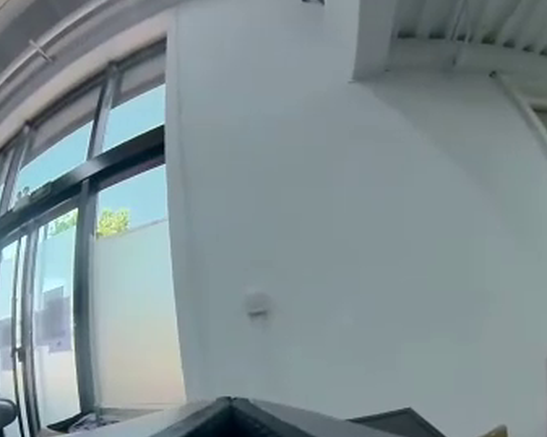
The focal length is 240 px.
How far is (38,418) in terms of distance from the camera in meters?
1.088

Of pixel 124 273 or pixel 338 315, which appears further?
pixel 124 273

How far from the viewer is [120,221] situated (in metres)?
1.722

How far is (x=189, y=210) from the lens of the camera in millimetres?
1223

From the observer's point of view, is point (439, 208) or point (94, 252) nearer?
point (439, 208)

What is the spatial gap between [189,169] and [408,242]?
1.148 metres

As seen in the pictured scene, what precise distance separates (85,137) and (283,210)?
261.8 centimetres

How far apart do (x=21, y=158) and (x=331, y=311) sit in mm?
4390

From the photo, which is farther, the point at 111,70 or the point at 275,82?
the point at 111,70

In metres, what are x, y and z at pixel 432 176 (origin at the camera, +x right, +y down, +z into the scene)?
(0.782, -0.236, 1.169)

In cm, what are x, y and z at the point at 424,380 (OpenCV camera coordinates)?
(64.4, 60.7, 79.2)

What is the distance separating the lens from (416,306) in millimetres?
926

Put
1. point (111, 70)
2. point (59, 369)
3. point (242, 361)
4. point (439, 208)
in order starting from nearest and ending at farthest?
point (242, 361)
point (439, 208)
point (59, 369)
point (111, 70)

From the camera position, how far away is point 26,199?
1.960m

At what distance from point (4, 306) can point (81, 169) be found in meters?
1.762

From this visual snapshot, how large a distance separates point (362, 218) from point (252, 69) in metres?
1.244

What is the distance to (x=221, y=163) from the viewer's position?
1.315 metres

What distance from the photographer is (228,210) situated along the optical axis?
1.193 meters

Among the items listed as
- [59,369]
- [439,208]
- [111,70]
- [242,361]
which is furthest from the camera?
[111,70]

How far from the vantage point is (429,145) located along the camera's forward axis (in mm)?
1246

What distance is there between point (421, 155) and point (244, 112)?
0.977 meters

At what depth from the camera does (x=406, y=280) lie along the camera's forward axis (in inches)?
38.35

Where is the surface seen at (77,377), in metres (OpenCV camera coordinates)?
(-1.461, 1.122, 1.202)
